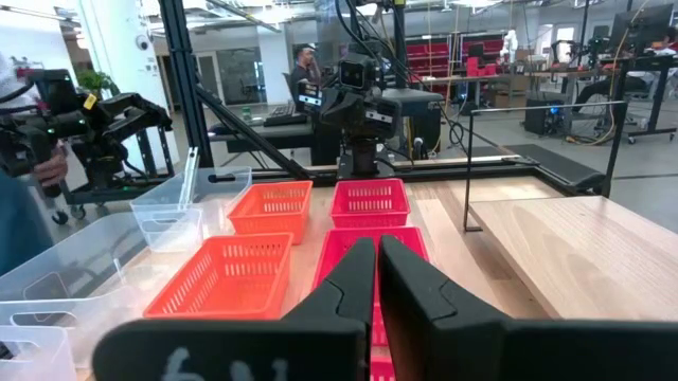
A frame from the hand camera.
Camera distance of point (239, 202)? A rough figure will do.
57 centimetres
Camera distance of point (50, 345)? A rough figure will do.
30 centimetres
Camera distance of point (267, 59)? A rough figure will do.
374 centimetres
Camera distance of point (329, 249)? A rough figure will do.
41 centimetres
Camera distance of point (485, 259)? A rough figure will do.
45 centimetres
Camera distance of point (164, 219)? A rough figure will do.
53 centimetres
